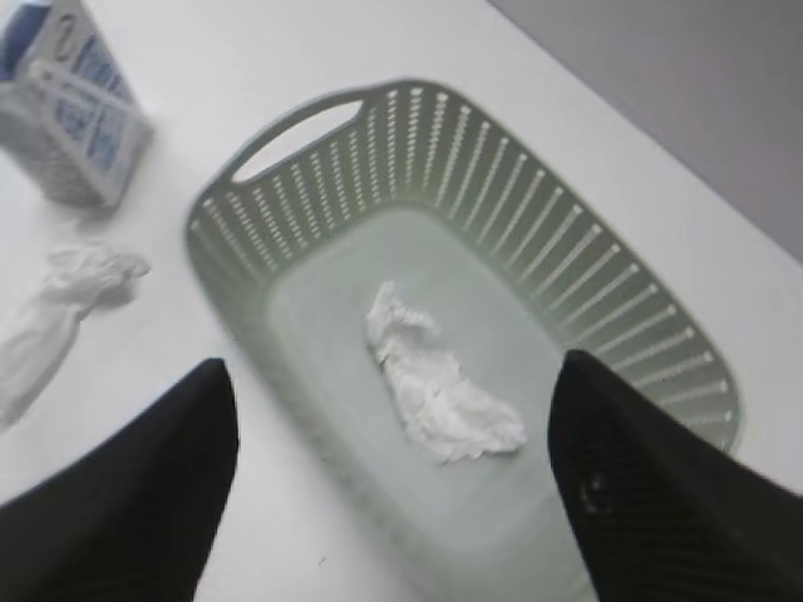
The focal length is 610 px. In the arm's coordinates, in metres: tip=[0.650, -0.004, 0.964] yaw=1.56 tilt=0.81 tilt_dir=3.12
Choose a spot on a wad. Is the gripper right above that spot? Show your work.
Wad: at (433, 383)
Where the gripper would land: (388, 477)
Error right in the image ≈ 0.021 m
Error up in the image ≈ 0.041 m
Image right, in the arm's axes = (cos(yaw), sin(yaw)) = (cos(1.56), sin(1.56)) = (0.011, 1.000)
Image up, in the arm's axes = (-sin(yaw), cos(yaw)) = (-1.000, 0.011)
Move = error right * image right + error up * image up = 0.021 * (0.011, 1.000) + 0.041 * (-1.000, 0.011) = (-0.041, 0.021) m
Target = tip + move = (0.650, -0.004) + (-0.041, 0.021) = (0.609, 0.017) m
Length of the move = sqrt((-0.041)^2 + 0.021^2) = 0.046 m
Lined up (within 0.02 m)? 0.046 >= 0.02, so no
